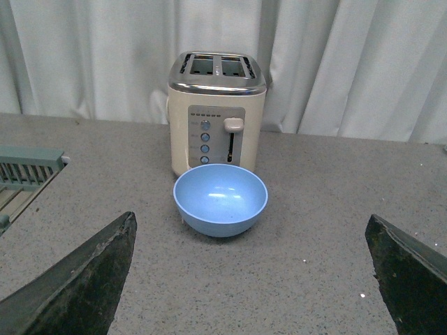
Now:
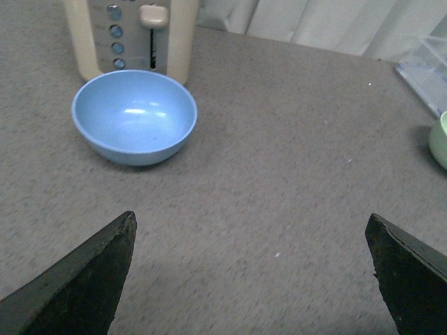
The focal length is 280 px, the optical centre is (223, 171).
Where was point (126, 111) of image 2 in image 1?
[209, 194]
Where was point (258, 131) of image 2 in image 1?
[319, 209]
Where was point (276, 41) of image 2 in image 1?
[325, 136]
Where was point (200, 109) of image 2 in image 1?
[268, 191]
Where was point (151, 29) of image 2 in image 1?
[232, 133]
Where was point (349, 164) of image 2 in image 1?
[416, 236]
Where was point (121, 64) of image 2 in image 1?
[206, 160]
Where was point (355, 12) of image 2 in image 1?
[392, 107]
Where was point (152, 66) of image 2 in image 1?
[228, 160]
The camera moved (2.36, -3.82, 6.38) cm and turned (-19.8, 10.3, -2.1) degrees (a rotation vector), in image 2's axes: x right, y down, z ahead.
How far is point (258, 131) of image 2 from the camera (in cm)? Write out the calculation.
Match in image 1: (319, 209)
Lens distortion: small
With the camera's turn undone = (319, 209) rotated by (19.8, -10.3, 2.1) degrees = (266, 114)
Shift in y = 114 − 131 = -17 px
Pixels from centre = 114 − 171 = -57 px
Depth = (focal length × move down − pixels from centre × move ahead) ÷ shift = (280 × (-3.82) − (-57) × 6.38) ÷ (-17) = (-1069.6 − (-363.66)) ÷ (-17) = -705.94 ÷ (-17) = 41.5 cm
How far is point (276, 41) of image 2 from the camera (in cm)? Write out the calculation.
Match in image 1: (325, 136)
Lens distortion: small
With the camera's turn undone = (325, 136) rotated by (19.8, -10.3, 2.1) degrees = (281, 37)
Shift in x = 281 − 276 = 5 px, too small to triangulate
Estimated depth ≈ 61.4 cm
